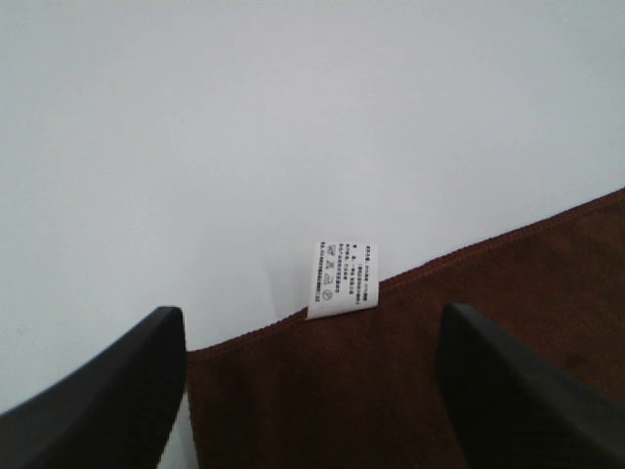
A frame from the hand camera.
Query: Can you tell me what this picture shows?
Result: A piece of dark brown cloth with a small printed white label on its edge lies on a plain pale surface, with two dark, blurry gripper fingertips at the bottom.
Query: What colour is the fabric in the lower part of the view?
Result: The fabric is dark brown.
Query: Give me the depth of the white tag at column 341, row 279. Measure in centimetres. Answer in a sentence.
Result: Its depth is about 20.9cm.
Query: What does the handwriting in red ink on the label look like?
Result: It isn't red handwriting; the label has dark printed marks.
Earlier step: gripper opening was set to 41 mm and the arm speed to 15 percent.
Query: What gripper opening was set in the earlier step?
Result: The gripper opening was set to 41 mm.
